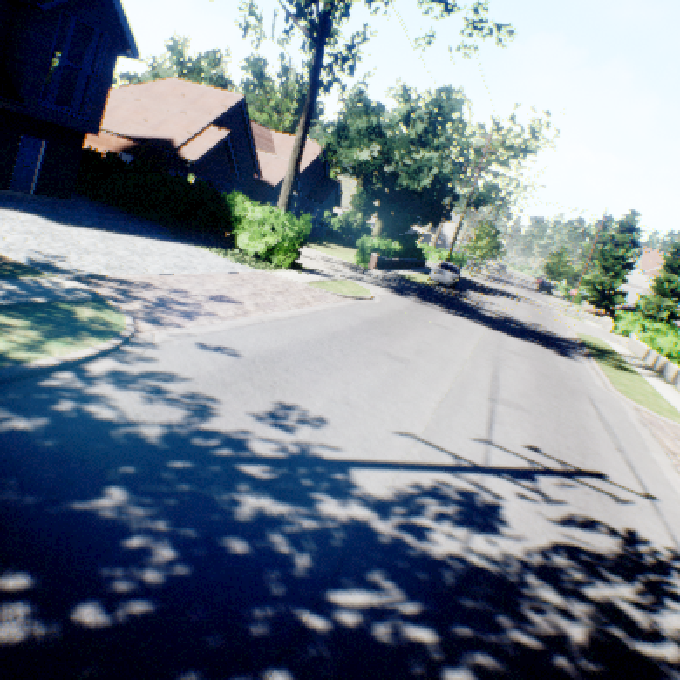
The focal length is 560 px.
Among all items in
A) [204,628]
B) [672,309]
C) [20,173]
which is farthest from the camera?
[672,309]

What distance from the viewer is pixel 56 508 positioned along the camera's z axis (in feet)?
15.9

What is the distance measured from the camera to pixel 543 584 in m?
6.53

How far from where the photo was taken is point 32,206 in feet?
60.4

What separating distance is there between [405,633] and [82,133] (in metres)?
23.6

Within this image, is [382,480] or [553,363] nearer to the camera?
[382,480]

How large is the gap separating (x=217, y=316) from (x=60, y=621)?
8881 millimetres

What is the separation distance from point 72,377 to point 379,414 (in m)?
4.98

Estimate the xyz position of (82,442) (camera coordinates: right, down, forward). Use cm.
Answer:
(-275, 106, 594)

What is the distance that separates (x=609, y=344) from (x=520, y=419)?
26.1m

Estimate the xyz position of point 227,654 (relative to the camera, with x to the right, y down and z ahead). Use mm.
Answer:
(-799, 2133, 4159)

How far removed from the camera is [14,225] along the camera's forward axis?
48.0 feet

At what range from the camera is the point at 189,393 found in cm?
804

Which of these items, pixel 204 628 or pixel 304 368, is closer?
pixel 204 628

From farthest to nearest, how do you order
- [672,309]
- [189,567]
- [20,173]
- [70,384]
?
[672,309] > [20,173] > [70,384] > [189,567]

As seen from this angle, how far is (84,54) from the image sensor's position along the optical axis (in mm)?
21804

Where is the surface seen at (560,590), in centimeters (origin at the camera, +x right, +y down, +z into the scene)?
(229, 257, 655)

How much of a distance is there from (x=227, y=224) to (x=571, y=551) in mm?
19318

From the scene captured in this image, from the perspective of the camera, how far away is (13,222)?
49.2 feet

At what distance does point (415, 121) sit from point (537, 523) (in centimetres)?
4089

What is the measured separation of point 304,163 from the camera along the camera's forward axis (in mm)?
43840

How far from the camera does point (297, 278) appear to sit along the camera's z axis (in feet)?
70.0

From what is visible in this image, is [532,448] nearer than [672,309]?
Yes
